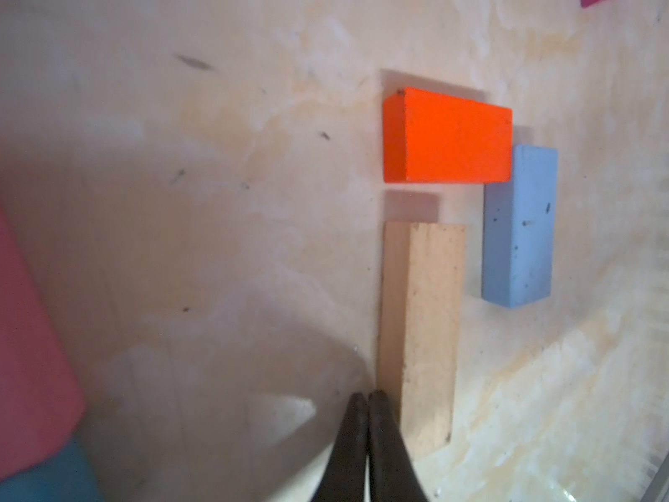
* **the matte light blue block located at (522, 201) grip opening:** 3.0 cm.
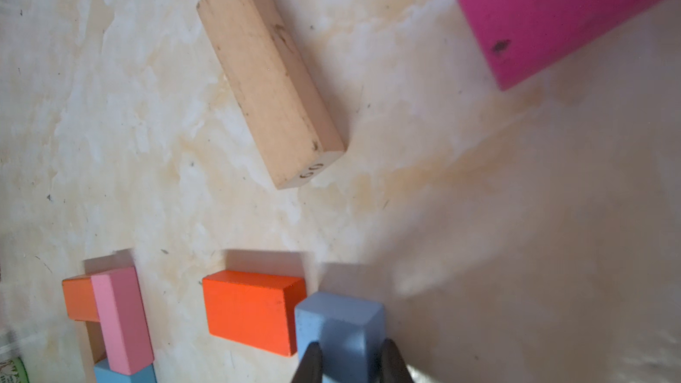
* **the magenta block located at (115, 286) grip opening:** 3.0 cm.
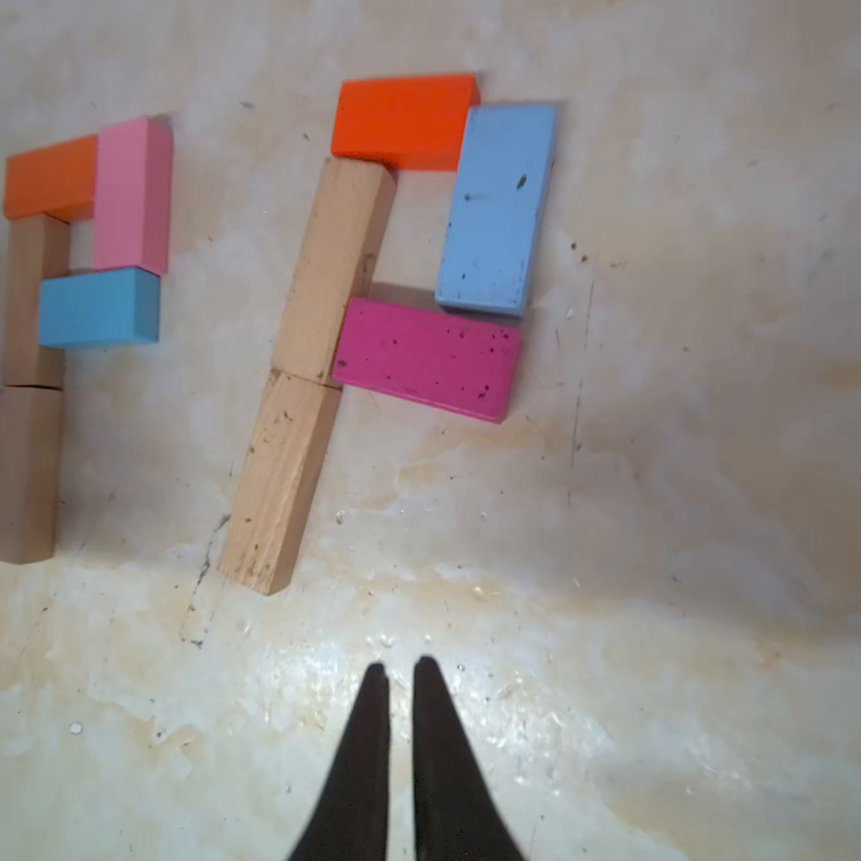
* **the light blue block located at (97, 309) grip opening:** 3.1 cm.
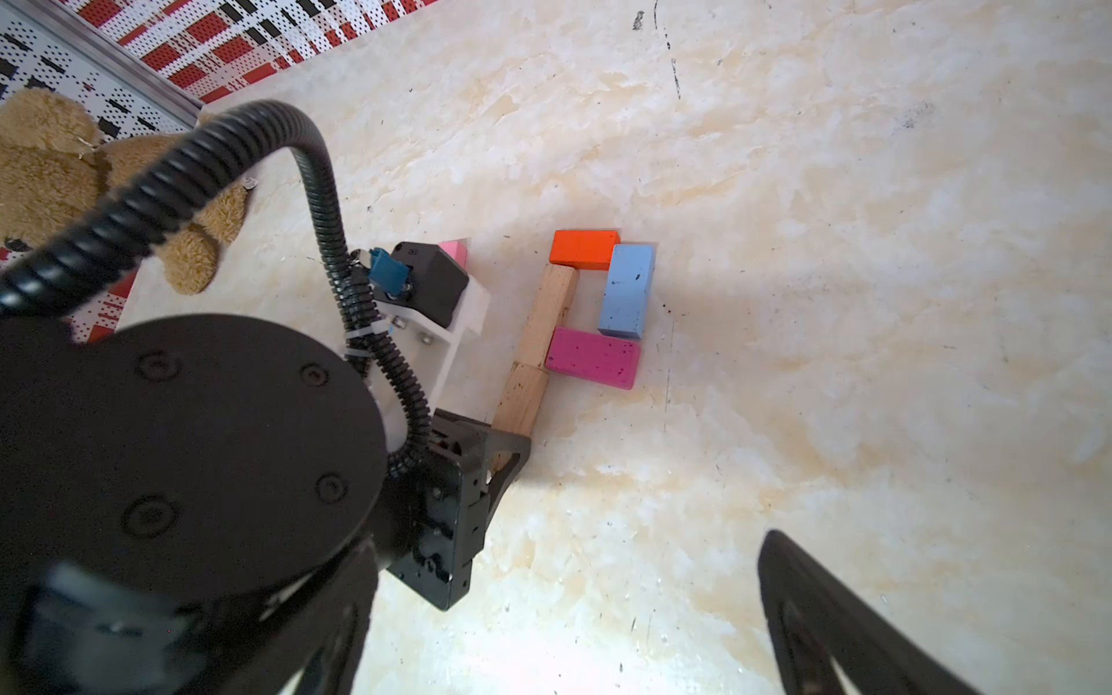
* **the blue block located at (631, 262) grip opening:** 3.0 cm.
